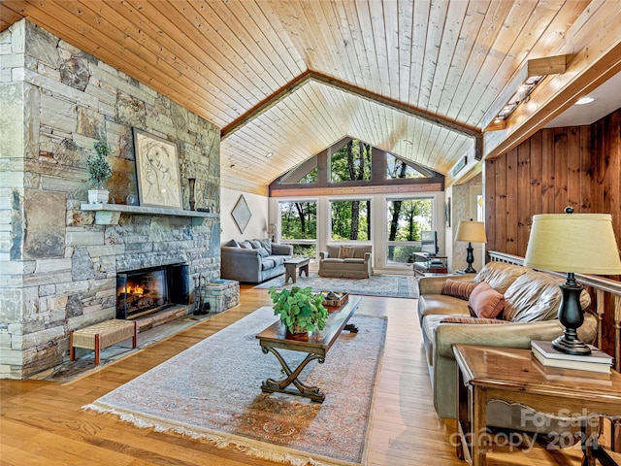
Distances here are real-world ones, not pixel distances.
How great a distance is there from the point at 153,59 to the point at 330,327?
3461 mm

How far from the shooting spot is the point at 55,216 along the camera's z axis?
2723 mm

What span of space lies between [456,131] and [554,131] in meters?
1.13

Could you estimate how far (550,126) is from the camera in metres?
3.60

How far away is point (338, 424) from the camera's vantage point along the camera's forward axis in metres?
1.91

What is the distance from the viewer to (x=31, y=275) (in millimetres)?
2541

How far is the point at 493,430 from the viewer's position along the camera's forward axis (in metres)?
1.86

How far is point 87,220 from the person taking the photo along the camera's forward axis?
2.99 m

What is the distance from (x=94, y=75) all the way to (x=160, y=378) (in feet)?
9.87

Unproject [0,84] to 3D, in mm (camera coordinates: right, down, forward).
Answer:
(-2555, -1220, 2494)

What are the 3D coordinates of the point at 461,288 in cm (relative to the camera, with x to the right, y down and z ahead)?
(165, 61, 330)

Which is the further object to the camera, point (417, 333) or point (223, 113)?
point (223, 113)

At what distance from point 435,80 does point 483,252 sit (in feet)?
7.80

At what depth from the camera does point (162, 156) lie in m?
3.91

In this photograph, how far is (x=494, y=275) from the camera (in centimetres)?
305

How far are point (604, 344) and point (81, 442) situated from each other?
4510 mm

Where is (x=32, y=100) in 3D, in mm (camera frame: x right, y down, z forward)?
(-2325, -1108, 2531)

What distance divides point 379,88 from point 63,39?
3598 mm

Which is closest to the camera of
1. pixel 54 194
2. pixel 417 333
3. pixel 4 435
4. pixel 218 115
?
pixel 4 435

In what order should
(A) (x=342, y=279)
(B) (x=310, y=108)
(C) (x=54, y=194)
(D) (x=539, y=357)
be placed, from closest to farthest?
(D) (x=539, y=357), (C) (x=54, y=194), (B) (x=310, y=108), (A) (x=342, y=279)

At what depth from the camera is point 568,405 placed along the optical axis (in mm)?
1243

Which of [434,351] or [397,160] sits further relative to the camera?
[397,160]

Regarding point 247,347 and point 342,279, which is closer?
point 247,347
